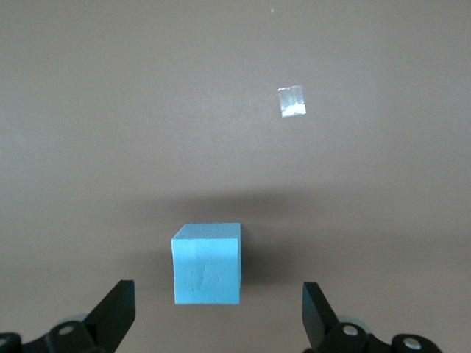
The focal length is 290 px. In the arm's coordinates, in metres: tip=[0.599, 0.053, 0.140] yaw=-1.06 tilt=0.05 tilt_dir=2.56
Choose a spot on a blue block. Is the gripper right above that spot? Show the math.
Blue block: at (204, 248)
Where the gripper would land: (230, 239)
Gap right in the image ≈ -0.022 m
Gap up in the image ≈ -0.007 m
Image right, in the arm's axes = (cos(yaw), sin(yaw)) = (cos(-1.06), sin(-1.06)) = (0.489, -0.872)
Image up, in the arm's axes = (-sin(yaw), cos(yaw)) = (0.872, 0.489)
Move = gap right · image right + gap up · image up = -0.022 · (0.489, -0.872) + (-0.007) · (0.872, 0.489) = (-0.017, 0.016) m
Target = tip + move = (0.599, 0.053) + (-0.017, 0.016) = (0.582, 0.069) m
Length of the move = √((-0.017)² + 0.016²) = 0.023 m
Lined up (within 0.02 m)? 0.023 ≥ 0.02, so no
